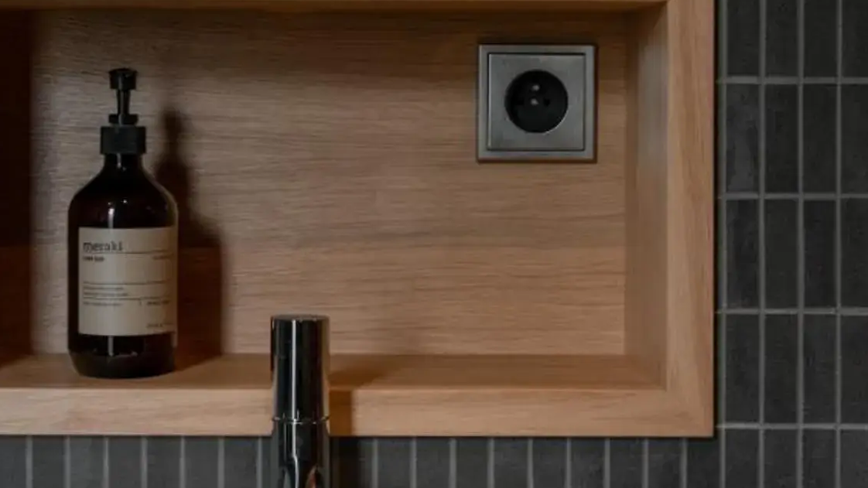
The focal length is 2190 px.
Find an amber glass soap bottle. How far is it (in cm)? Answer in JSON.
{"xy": [122, 257], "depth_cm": 145.2}
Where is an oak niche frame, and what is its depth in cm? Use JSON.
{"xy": [353, 29], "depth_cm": 155.3}
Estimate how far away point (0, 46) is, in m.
1.555
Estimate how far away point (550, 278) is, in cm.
155.4
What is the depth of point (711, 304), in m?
1.437
